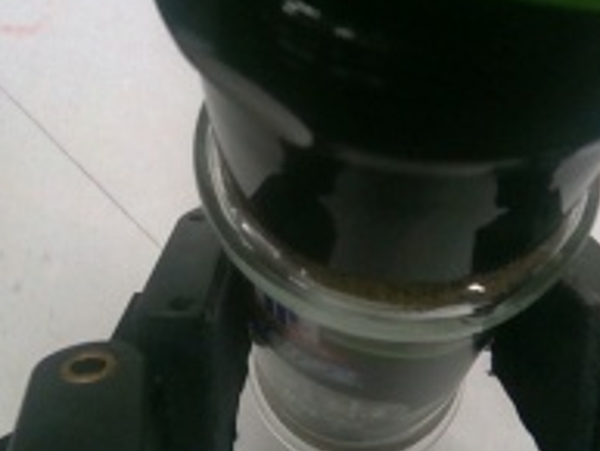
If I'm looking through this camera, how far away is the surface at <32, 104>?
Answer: 22.7 cm
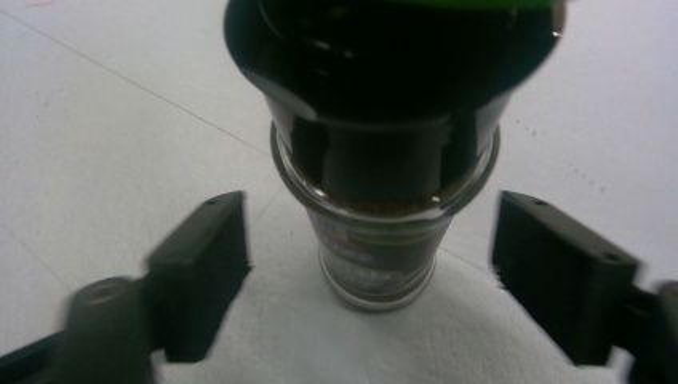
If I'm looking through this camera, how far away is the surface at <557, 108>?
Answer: 16.1 cm
